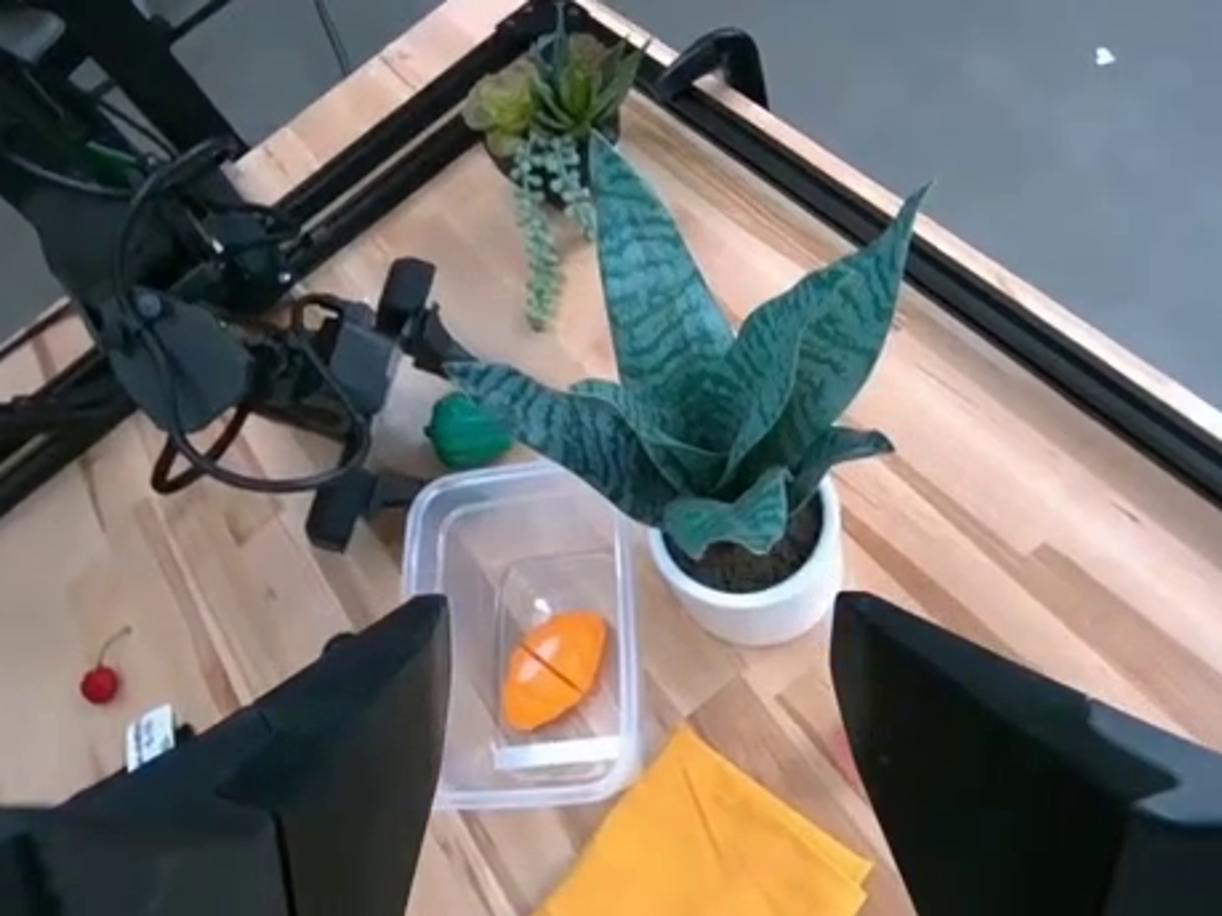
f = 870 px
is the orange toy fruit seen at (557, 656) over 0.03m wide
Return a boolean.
True
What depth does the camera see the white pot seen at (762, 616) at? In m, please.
Roughly 0.422m.
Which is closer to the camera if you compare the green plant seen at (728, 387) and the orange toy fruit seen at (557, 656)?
The green plant, I think.
